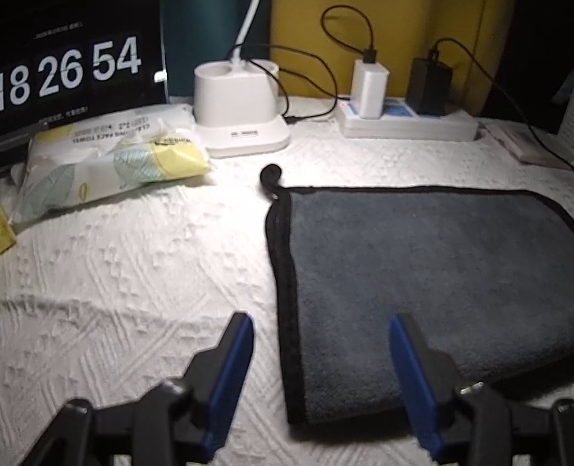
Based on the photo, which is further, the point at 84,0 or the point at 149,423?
the point at 84,0

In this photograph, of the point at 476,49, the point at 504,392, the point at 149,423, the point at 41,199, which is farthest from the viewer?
the point at 476,49

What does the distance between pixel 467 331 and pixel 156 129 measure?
0.298 metres

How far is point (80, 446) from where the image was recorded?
0.056 metres

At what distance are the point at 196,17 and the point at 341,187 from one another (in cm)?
26.5

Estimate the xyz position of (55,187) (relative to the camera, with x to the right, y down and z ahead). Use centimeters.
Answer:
(-19.3, -3.7, 23.6)

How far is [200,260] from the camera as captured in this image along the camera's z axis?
23.6 cm

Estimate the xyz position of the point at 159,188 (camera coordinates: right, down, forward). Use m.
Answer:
(-0.113, -0.039, 0.289)

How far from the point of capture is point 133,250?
0.238m

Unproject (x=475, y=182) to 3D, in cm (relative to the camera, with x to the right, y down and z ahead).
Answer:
(20.4, -5.6, 33.3)

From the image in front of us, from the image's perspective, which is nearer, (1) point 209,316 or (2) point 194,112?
(1) point 209,316

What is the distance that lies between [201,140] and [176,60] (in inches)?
4.77

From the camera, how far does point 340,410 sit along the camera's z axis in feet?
0.492

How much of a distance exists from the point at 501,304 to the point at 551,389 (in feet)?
0.241

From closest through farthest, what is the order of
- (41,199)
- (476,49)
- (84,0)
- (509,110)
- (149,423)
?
(149,423)
(41,199)
(84,0)
(476,49)
(509,110)

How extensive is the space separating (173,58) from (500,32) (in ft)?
1.400

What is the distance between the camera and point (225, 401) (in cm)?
8.2

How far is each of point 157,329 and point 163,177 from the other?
0.455 feet

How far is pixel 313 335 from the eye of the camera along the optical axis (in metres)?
0.174

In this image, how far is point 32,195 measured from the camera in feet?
0.764

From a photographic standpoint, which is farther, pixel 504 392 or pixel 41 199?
pixel 41 199

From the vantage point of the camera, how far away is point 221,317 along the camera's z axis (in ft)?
0.671

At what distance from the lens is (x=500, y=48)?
366 mm
